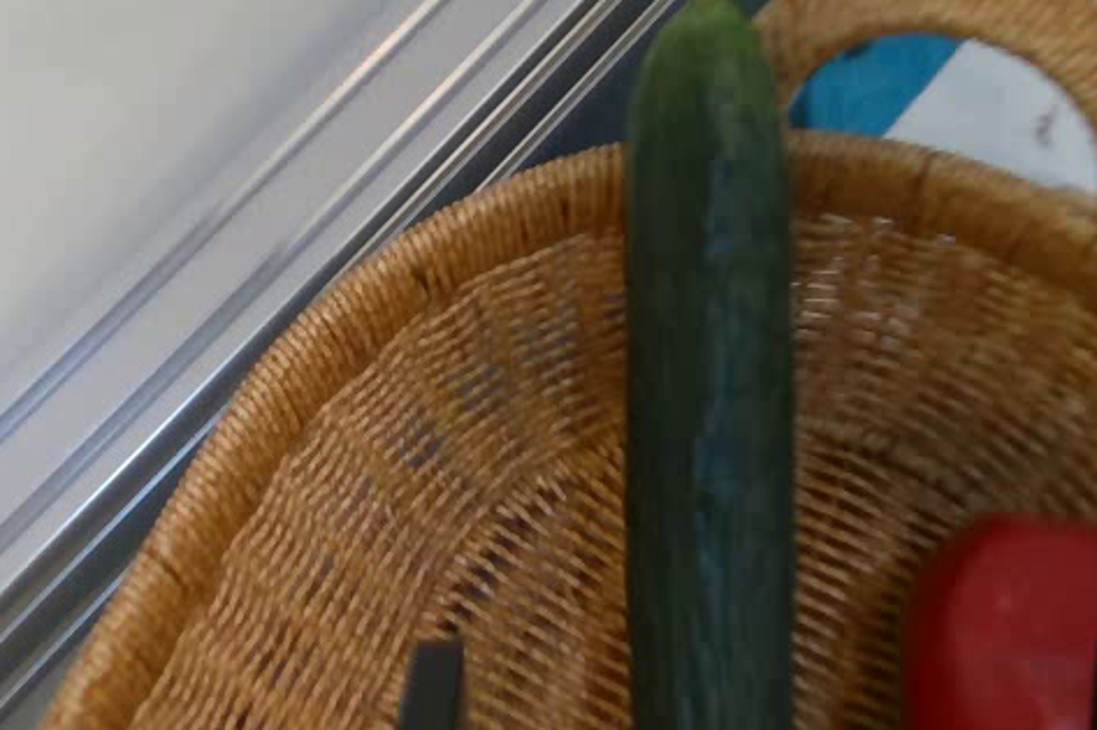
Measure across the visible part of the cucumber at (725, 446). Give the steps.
Real span ≈ 3.8 cm
Opposite edges: (626, 447), (793, 446)
Span in the image = √((793 - 626)² + (447 - 446)²) = 167 px
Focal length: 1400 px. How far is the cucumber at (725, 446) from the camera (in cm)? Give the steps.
Distance from the camera = focal length · real span / span in the image = 1400 · 3.8 / 167 = 31.9 cm
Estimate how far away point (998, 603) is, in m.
0.297
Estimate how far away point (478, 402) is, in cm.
38.0
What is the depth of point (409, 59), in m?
0.511
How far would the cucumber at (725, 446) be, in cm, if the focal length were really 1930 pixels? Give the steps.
Distance from the camera = focal length · real span / span in the image = 1930 · 3.8 / 167 = 43.9 cm
